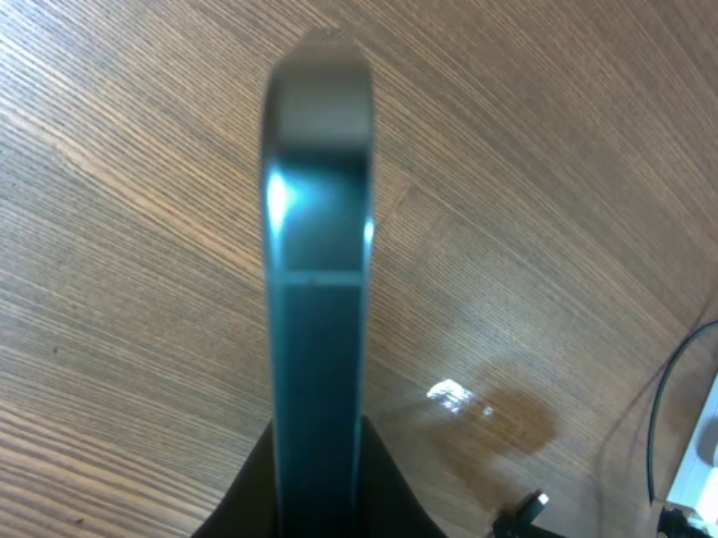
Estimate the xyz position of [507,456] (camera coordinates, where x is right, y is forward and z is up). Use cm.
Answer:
(11.3, 37.9, -14.4)

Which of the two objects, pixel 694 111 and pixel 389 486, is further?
pixel 694 111

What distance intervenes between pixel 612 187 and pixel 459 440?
210mm

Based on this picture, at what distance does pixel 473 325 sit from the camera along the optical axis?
0.34 metres

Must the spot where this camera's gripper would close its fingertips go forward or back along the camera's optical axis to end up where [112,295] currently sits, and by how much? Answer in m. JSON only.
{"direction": "forward", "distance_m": 0.149}

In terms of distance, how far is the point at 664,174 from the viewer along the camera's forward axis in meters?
0.37

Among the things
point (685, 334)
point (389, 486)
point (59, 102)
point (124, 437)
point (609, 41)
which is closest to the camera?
point (389, 486)

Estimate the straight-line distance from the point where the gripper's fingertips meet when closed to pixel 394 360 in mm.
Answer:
227

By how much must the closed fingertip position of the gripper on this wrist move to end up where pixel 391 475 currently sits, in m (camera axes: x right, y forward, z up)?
(0.012, -0.026, 0.005)

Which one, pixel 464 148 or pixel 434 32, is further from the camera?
pixel 464 148

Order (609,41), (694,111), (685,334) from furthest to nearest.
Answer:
(685,334), (694,111), (609,41)

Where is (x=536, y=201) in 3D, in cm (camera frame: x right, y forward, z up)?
(11.7, 33.1, 4.5)

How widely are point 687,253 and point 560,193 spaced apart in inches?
5.61

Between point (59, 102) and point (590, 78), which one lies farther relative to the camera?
point (590, 78)

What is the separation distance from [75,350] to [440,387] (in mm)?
228

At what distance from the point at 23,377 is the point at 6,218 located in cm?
8.2

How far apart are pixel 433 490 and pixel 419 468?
2.5 cm

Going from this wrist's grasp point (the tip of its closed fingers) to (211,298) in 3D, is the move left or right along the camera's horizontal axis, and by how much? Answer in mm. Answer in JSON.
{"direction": "left", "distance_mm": 74}

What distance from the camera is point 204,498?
0.29m

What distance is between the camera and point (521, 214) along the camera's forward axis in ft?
1.08

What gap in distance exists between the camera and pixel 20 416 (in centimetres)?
23.9

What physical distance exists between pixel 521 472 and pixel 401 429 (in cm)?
12.3

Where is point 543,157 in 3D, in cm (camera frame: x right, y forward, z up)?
(12.0, 32.5, 7.3)

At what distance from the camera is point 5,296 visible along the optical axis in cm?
22.4

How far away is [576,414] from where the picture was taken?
15.57 inches

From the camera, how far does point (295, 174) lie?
4.8cm

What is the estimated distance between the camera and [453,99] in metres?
0.29
